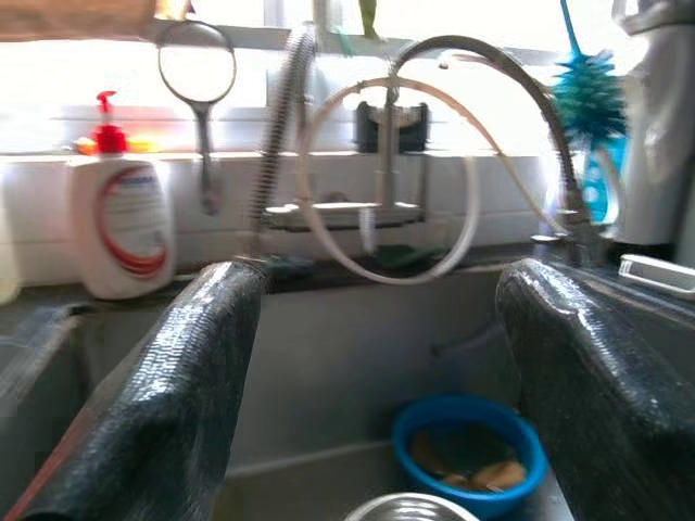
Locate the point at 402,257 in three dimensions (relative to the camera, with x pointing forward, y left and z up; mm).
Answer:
(497, -58, 1)

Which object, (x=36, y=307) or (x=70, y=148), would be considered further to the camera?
(x=70, y=148)

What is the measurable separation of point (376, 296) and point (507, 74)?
26.0 centimetres

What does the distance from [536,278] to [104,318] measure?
0.41 metres

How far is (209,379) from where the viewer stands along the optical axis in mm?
65

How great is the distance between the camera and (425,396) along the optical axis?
1.806 feet

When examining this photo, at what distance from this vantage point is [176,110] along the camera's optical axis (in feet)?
1.54

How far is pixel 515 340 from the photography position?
0.09m

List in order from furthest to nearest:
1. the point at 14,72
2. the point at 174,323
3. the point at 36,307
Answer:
the point at 14,72 → the point at 36,307 → the point at 174,323

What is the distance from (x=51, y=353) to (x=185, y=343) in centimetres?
33.9

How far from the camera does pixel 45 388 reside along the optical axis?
1.015 feet

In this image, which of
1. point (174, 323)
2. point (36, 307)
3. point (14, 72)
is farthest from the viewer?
point (14, 72)

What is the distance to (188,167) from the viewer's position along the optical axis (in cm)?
45.7

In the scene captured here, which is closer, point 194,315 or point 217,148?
point 194,315

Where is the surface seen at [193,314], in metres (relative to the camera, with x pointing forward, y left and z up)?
(0.070, 0.026, -0.009)

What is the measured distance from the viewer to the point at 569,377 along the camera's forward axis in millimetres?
70

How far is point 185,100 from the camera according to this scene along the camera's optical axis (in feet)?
1.45

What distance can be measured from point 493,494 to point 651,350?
0.43 m

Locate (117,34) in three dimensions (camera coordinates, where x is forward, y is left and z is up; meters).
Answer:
(0.408, 0.223, 0.214)

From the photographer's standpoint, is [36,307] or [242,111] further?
[242,111]

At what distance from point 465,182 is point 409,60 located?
0.17 metres

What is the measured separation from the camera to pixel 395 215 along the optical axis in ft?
1.60

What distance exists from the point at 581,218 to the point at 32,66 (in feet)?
1.82
